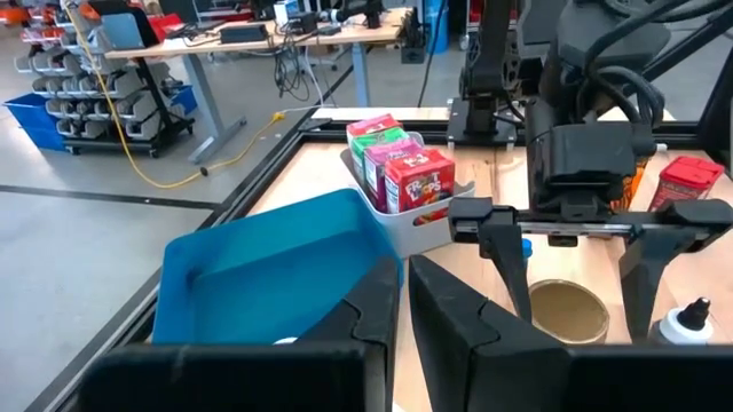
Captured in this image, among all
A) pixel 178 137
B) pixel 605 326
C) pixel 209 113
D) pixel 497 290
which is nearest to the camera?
pixel 605 326

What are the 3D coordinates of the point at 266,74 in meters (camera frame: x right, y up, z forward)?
(-1.176, 1.532, 4.204)

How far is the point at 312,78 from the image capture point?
3.500m

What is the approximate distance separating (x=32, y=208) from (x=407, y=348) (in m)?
2.990

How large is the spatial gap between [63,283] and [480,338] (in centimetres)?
232.6

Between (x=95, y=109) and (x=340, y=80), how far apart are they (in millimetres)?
2038

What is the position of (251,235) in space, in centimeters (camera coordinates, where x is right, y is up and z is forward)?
(-16.2, -3.5, 50.8)

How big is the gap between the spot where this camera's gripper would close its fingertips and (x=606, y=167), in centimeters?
18.0

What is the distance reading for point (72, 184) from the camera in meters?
2.588

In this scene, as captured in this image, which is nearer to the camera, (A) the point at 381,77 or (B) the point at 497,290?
(B) the point at 497,290

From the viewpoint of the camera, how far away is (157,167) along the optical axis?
2.672 meters

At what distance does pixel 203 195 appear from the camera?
2312 millimetres

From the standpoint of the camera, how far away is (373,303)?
0.074 m

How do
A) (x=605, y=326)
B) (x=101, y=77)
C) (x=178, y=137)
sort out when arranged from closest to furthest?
(x=605, y=326)
(x=101, y=77)
(x=178, y=137)

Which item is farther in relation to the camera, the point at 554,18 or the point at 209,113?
the point at 209,113

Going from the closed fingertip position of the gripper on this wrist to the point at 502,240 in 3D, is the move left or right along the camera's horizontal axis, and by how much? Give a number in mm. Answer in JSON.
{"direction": "right", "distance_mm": 86}

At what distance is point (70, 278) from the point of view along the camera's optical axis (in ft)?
5.943

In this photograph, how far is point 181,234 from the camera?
2017 millimetres

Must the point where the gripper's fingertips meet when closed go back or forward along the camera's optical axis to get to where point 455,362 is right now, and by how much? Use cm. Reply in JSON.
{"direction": "back", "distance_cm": 4.4}

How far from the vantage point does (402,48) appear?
2.037 meters

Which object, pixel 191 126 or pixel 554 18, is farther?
pixel 191 126

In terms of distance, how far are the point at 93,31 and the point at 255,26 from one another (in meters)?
1.088

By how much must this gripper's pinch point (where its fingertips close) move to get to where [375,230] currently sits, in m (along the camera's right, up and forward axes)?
(-0.003, -0.007, 0.354)

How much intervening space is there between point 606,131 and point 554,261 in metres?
0.269

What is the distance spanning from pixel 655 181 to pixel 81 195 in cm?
305.2

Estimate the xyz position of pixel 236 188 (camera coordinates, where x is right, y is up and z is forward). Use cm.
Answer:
(-84.6, 13.6, 235.3)

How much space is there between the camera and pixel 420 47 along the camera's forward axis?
2.080 metres
